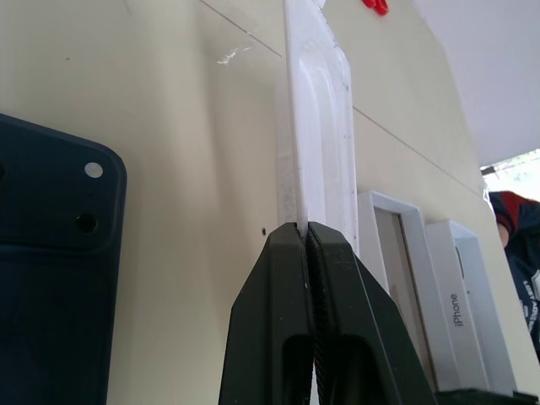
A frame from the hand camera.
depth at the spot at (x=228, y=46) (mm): 213
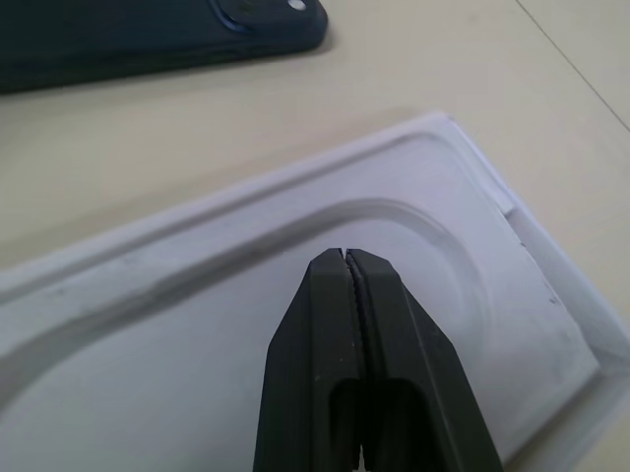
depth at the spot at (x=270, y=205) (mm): 102
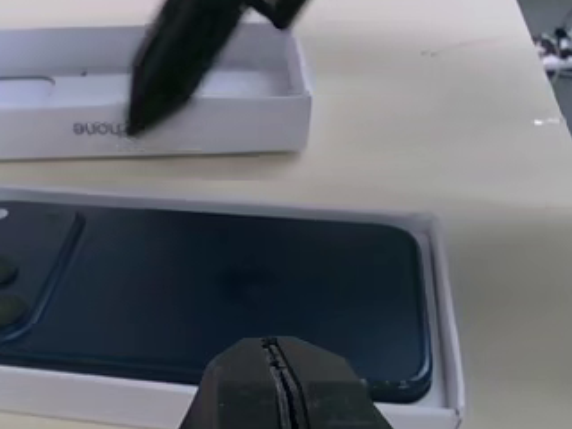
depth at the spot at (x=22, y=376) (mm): 186
